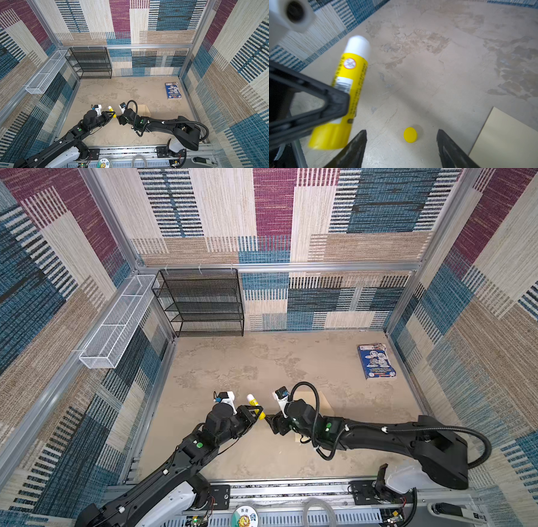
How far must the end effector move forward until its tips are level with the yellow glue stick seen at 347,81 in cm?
1.0 cm
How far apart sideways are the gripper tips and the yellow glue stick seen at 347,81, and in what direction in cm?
Left by 4.5 cm
